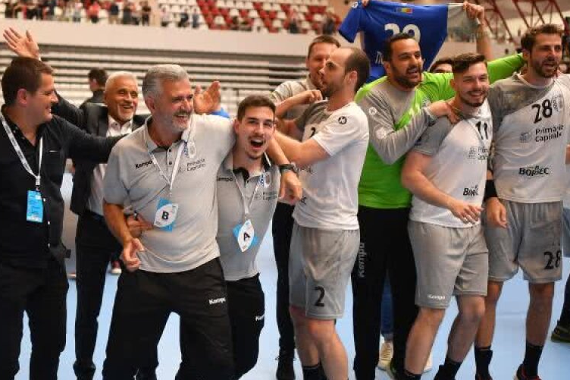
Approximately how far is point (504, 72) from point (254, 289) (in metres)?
2.01

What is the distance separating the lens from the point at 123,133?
455cm

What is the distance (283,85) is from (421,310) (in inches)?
68.2

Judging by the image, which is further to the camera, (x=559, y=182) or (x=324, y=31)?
(x=324, y=31)

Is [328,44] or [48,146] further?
[328,44]

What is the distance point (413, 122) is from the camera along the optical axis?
3639mm

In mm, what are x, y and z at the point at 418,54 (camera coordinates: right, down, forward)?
(669, -681, 3763)

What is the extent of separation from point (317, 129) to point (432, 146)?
1.87 ft

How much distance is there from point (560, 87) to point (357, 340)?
1738 mm

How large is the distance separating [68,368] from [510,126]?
2930mm

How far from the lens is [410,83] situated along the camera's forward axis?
380 centimetres

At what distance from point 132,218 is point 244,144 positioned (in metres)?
0.57

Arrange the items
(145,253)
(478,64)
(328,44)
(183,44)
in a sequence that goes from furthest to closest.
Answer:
(183,44)
(328,44)
(478,64)
(145,253)

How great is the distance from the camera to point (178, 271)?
10.0ft

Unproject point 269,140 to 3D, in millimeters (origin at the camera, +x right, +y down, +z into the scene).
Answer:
(-69, -213, 3199)

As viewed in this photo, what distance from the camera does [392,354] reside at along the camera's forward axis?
15.1 ft

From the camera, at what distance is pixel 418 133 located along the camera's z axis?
3.64 meters

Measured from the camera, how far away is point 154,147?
10.0 feet

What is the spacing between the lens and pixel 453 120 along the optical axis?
3.63m

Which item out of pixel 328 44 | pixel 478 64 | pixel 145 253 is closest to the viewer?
pixel 145 253

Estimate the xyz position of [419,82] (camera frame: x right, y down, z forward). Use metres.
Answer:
(0.69, -0.55, 3.85)

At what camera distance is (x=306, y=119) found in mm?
3878

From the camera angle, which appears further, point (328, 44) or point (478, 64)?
point (328, 44)
